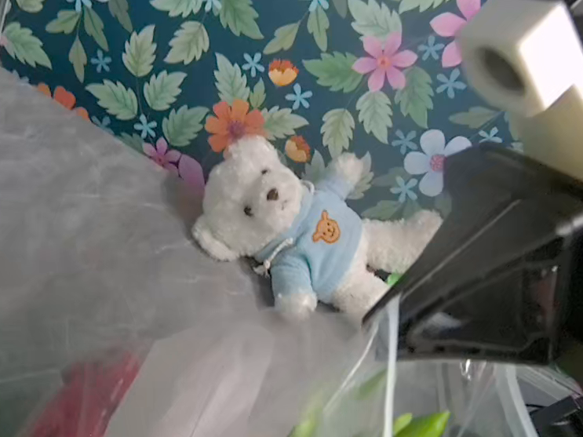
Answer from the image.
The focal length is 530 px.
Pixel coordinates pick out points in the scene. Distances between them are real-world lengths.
Measured point to point, the spot at (x=449, y=51) and the spot at (x=31, y=381) are 55.5 cm apart.
The camera is separated from the spot at (x=115, y=171) by 64.0 cm.
The scene depth at the spot at (x=434, y=75) is 66.0 cm.
Behind the spot at (x=385, y=351), at a greater camera distance, sits the spot at (x=449, y=51), by 46.1 cm.
Between the spot at (x=31, y=381) and the spot at (x=456, y=92), the object deeper in the scene is the spot at (x=456, y=92).
The 3D distance between the spot at (x=456, y=92) and the spot at (x=320, y=174) comes to 20.8 cm.
By my estimate, the spot at (x=320, y=174) is 74.9 cm from the camera.
The distance separating the spot at (x=434, y=75) and the spot at (x=385, y=351) is roughly 54.2 cm.
